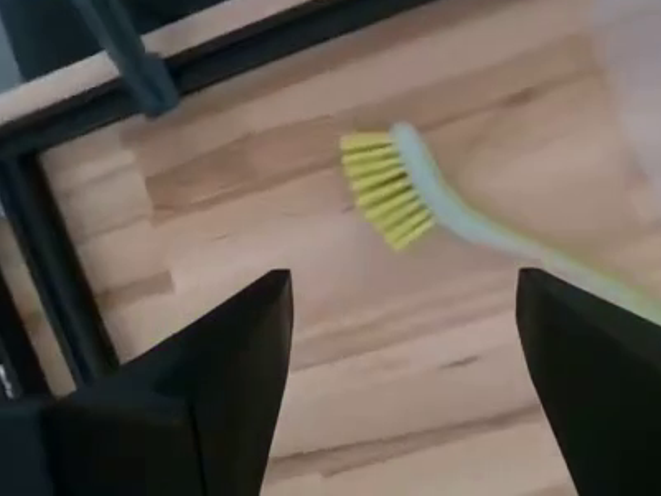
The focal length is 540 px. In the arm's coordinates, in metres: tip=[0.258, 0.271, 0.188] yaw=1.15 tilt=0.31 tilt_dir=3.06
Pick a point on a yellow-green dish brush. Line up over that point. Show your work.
Yellow-green dish brush: pixel (409, 201)
Going straight down, the gripper lands at: (416, 223)
Gap right in the picture ~ -0.003 m
Gap up in the picture ~ 0.012 m
Picture right, in the arm's axes = (cos(yaw), sin(yaw)) = (cos(1.15), sin(1.15)) = (0.408, 0.913)
Picture up, in the arm's axes = (-sin(yaw), cos(yaw)) = (-0.913, 0.408)
Move = gap right * picture right + gap up * picture up = -0.003 * (0.408, 0.913) + 0.012 * (-0.913, 0.408) = (-0.012, 0.002) m
Goal = tip + move = (0.258, 0.271) + (-0.012, 0.002) = (0.246, 0.273) m
Distance to move = sqrt((-0.012)**2 + 0.002**2) = 0.012 m
Lined up to begin with (within 0.02 m)? 0.012 < 0.02, so yes
